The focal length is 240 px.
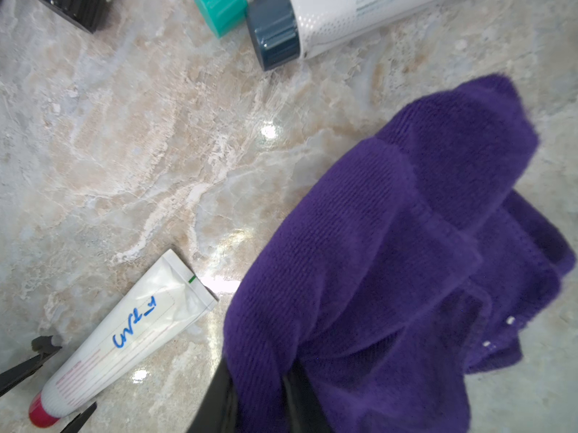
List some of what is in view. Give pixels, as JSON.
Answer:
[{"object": "purple cloth", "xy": [401, 244]}]

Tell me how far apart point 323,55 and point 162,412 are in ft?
0.897

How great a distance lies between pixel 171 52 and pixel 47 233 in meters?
0.152

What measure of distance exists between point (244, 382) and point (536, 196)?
17.6 centimetres

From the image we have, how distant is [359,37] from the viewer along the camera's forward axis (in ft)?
0.442

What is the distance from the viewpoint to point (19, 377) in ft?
0.523

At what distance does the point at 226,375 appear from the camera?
0.071 m

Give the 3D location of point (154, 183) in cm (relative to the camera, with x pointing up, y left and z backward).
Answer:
(2.1, 9.1, -15.4)

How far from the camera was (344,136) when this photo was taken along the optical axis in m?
0.145

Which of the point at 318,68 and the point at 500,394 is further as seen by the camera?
the point at 500,394

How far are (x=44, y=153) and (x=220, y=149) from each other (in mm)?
125

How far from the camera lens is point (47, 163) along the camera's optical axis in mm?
154

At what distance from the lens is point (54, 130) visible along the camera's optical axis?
0.150 meters

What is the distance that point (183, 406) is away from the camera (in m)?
0.191

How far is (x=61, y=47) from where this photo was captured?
0.139m

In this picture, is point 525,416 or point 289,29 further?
point 525,416

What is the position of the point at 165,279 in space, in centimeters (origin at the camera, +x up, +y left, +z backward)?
(-4.3, 8.9, -16.8)

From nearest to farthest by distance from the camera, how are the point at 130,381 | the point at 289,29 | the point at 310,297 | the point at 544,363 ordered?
the point at 310,297, the point at 289,29, the point at 544,363, the point at 130,381
